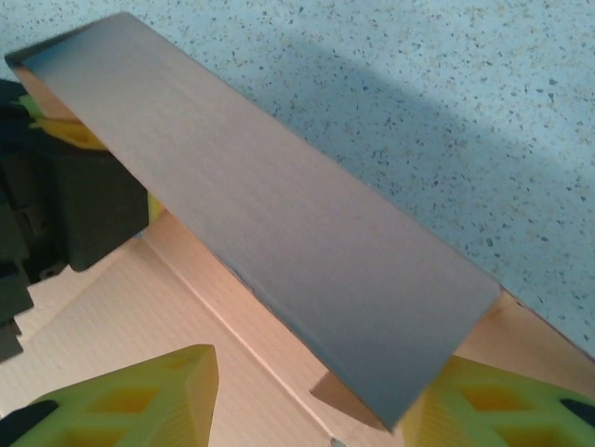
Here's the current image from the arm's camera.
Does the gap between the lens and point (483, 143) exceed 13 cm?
Yes.

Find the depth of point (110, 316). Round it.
19 cm.

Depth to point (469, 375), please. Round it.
7 cm.

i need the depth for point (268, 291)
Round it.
7 cm.

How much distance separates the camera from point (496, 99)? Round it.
22 cm.

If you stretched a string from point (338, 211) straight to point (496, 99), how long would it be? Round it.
19 cm.

